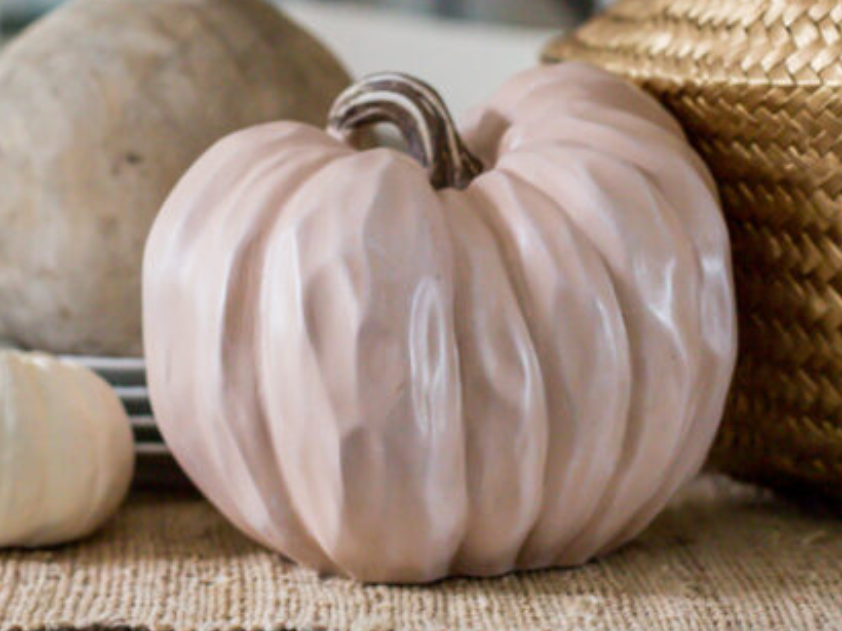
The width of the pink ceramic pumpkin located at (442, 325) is 0.161 m.
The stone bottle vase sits 0.859 m from the camera.
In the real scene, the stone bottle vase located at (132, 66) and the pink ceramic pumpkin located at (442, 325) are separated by 0.164 m, point to point.
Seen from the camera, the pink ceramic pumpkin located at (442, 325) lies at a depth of 0.745 m.
